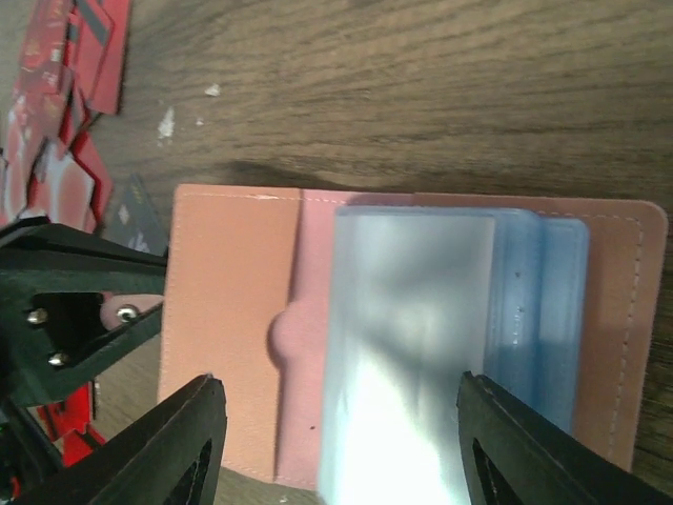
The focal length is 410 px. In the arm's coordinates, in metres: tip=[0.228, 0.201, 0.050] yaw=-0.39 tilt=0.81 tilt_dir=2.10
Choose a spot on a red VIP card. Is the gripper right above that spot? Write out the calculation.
Red VIP card: pixel (40, 63)
Where the gripper would land: (383, 383)
Error right in the picture ≈ -0.316 m
Error up in the picture ≈ 0.186 m
Picture right, in the arm's axes = (cos(yaw), sin(yaw)) = (cos(-0.39), sin(-0.39)) = (0.925, -0.380)
Picture up, in the arm's axes = (-sin(yaw), cos(yaw)) = (0.380, 0.925)
Move = error right · picture right + error up · picture up = -0.316 · (0.925, -0.380) + 0.186 · (0.380, 0.925) = (-0.222, 0.292) m
Target = tip + move = (0.228, 0.201) + (-0.222, 0.292) = (0.006, 0.493) m
Length of the move = √((-0.222)² + 0.292²) = 0.367 m
Lined up (within 0.02 m)? 0.367 ≥ 0.02, so no
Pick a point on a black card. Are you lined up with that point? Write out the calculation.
Black card: pixel (137, 228)
Where the gripper would land: (383, 383)
Error right in the picture ≈ -0.181 m
Error up in the picture ≈ 0.051 m
Picture right, in the arm's axes = (cos(yaw), sin(yaw)) = (cos(-0.39), sin(-0.39)) = (0.925, -0.380)
Picture up, in the arm's axes = (-sin(yaw), cos(yaw)) = (0.380, 0.925)
Move = error right · picture right + error up · picture up = -0.181 · (0.925, -0.380) + 0.051 · (0.380, 0.925) = (-0.148, 0.116) m
Target = tip + move = (0.228, 0.201) + (-0.148, 0.116) = (0.080, 0.317) m
Length of the move = √((-0.148)² + 0.116²) = 0.188 m
Lined up (within 0.02 m)? 0.188 ≥ 0.02, so no
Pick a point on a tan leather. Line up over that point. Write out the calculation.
Tan leather: pixel (235, 244)
Where the gripper would land: (383, 383)
Error right in the picture ≈ -0.066 m
Error up in the picture ≈ 0.039 m
Picture right, in the arm's axes = (cos(yaw), sin(yaw)) = (cos(-0.39), sin(-0.39)) = (0.925, -0.380)
Picture up, in the arm's axes = (-sin(yaw), cos(yaw)) = (0.380, 0.925)
Move = error right · picture right + error up · picture up = -0.066 · (0.925, -0.380) + 0.039 · (0.380, 0.925) = (-0.046, 0.061) m
Target = tip + move = (0.228, 0.201) + (-0.046, 0.061) = (0.182, 0.262) m
Length of the move = √((-0.046)² + 0.061²) = 0.076 m
Lined up to begin with (within 0.02 m)? 0.076 ≥ 0.02, so no
